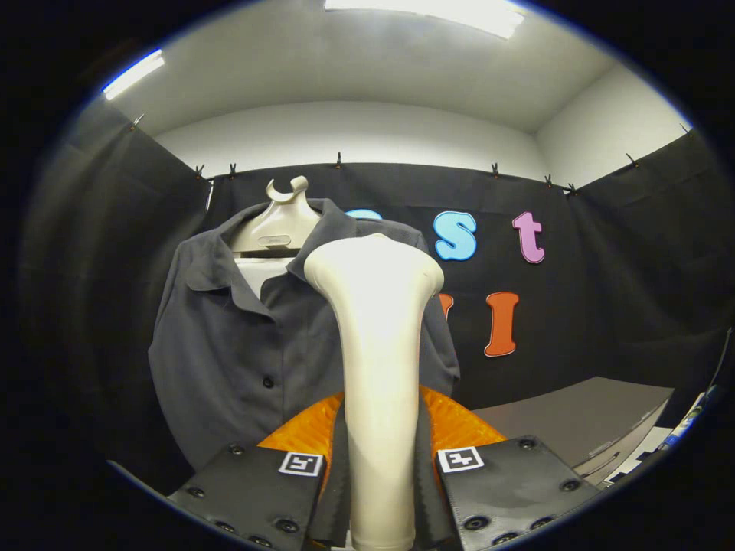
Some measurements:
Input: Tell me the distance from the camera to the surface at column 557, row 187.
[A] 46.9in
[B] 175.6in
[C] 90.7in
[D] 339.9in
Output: A
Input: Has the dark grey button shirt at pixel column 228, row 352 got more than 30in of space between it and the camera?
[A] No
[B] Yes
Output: A
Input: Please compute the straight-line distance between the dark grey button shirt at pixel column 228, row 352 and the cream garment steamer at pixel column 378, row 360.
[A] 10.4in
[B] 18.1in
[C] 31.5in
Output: A
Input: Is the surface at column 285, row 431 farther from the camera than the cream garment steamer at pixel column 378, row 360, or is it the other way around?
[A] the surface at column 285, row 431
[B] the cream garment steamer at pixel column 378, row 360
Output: B
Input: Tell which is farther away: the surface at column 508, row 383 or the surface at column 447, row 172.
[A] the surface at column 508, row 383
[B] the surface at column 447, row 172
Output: B
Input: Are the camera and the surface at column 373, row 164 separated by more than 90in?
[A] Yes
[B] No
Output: B
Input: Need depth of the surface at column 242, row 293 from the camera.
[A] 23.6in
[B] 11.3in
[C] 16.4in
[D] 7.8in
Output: B
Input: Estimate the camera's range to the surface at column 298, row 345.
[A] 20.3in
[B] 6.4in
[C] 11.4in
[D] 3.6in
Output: C
